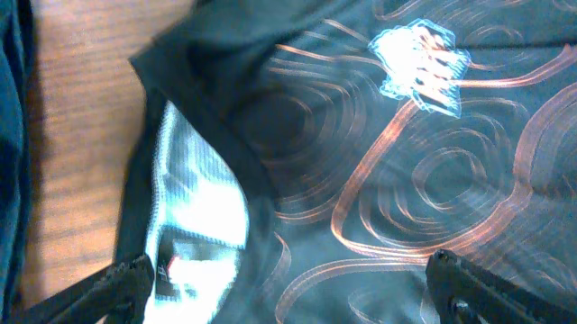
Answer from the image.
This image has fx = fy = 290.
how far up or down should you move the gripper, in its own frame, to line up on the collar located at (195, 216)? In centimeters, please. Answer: 2.4 cm down.
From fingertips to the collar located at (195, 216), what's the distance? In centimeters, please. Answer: 8.1 cm.
